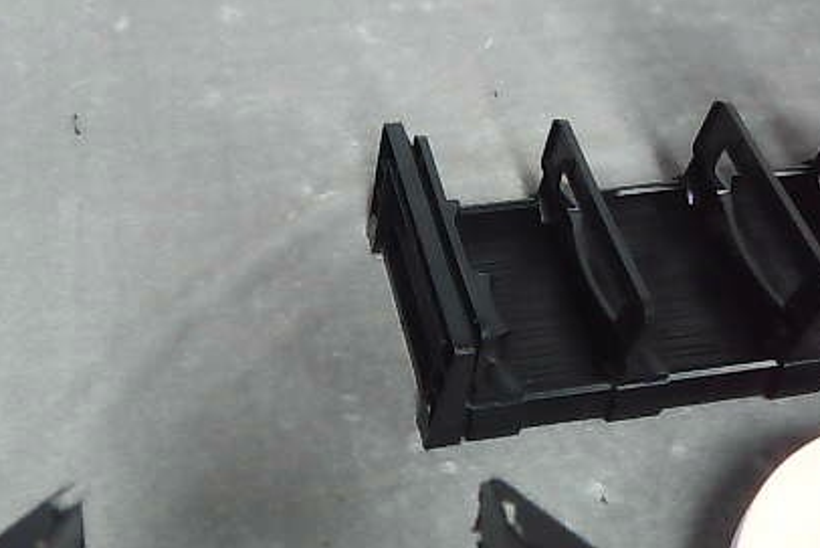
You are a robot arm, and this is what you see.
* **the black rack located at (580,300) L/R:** right
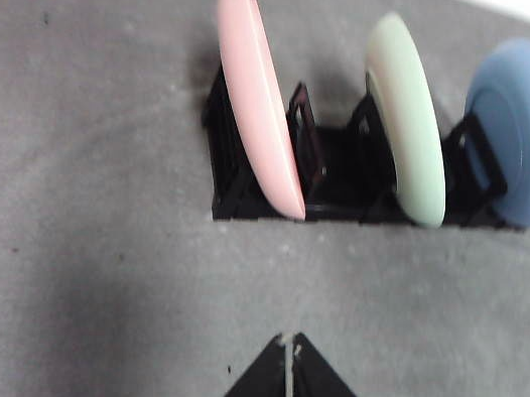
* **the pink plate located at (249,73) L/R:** left
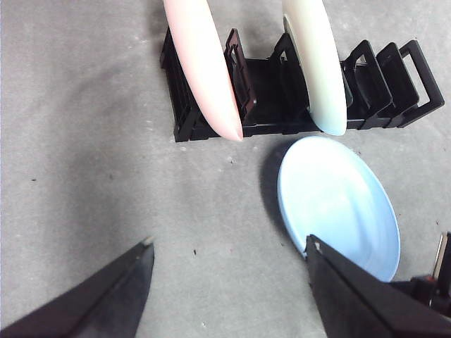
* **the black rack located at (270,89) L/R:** right
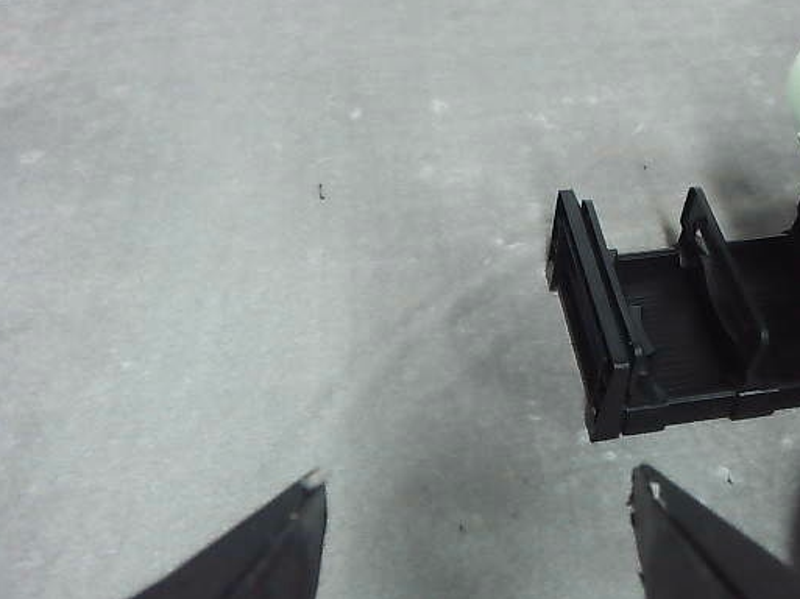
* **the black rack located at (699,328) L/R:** right
